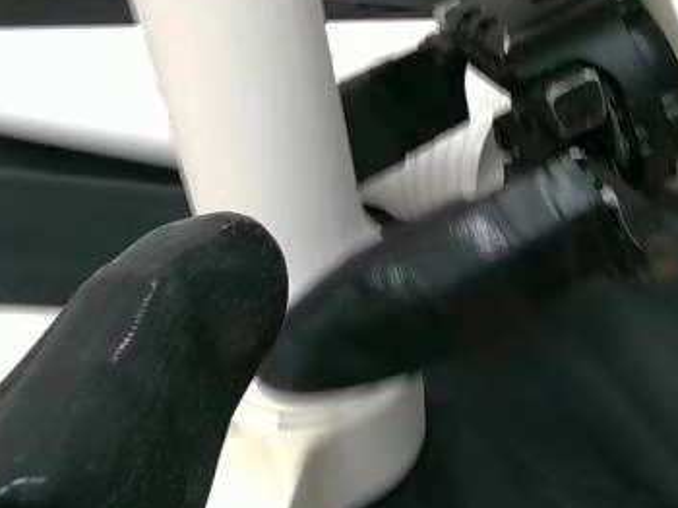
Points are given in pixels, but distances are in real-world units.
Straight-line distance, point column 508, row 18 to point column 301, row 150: 57 millimeters.
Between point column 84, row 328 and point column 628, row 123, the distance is 128 millimeters.
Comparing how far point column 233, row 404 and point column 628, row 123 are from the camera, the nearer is point column 233, row 404.
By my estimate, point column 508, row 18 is 174 millimeters from the camera.
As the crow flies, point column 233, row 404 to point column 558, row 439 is 144 millimeters.
